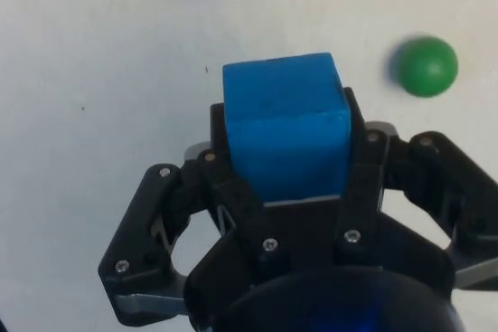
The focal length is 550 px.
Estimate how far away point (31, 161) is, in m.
0.505
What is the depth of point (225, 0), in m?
0.408
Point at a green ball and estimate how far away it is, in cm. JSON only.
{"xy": [425, 65], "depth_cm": 39.6}
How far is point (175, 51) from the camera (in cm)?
43.4
